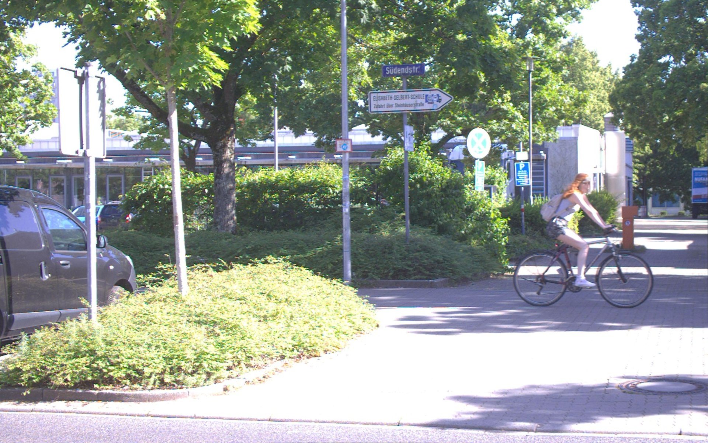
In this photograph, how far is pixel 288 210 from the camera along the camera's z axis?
23.1 m

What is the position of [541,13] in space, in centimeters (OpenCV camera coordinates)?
(582, -620, 3879)

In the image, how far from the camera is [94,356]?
417 inches

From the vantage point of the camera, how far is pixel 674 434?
8.92 meters

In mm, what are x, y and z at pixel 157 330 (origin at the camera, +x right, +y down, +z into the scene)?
(-1708, 992, 11119)

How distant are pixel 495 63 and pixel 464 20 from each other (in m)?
1.10

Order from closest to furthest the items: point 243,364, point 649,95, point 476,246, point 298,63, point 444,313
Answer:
point 243,364 → point 444,313 → point 298,63 → point 476,246 → point 649,95

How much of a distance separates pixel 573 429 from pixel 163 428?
302 centimetres

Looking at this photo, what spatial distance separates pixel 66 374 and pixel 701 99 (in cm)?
4573

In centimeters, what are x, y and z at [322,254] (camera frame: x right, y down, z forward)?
(-45, 58, 1972)

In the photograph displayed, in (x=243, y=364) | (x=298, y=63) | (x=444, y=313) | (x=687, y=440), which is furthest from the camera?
(x=298, y=63)

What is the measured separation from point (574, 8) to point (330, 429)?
29060mm

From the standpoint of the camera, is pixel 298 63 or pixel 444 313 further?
pixel 298 63

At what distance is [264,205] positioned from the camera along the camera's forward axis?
76.8 feet

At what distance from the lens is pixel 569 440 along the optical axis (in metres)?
8.91

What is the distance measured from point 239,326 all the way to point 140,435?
2598mm

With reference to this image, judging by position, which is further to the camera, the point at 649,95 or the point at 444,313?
the point at 649,95

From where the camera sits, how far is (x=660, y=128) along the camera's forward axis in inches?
1997

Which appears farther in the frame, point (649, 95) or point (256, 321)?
point (649, 95)

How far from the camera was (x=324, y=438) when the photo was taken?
8823 millimetres

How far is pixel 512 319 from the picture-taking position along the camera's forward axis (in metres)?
15.2

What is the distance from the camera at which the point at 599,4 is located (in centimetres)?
3762

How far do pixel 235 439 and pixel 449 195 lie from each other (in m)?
13.8
